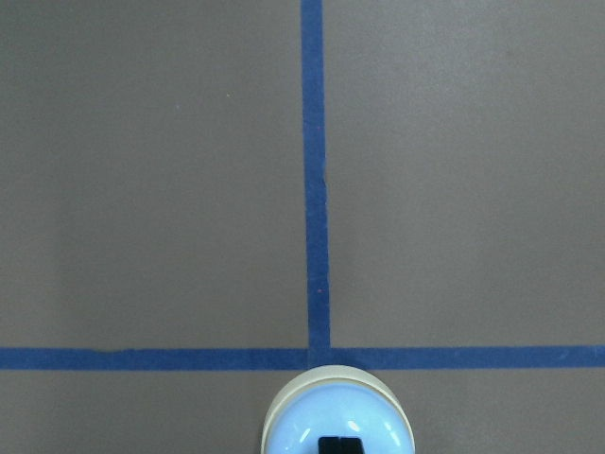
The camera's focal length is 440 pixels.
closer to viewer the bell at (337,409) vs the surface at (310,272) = bell at (337,409)
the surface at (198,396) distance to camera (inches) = 8
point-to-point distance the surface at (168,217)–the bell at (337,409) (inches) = 4
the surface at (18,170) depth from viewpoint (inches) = 8
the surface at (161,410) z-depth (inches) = 8
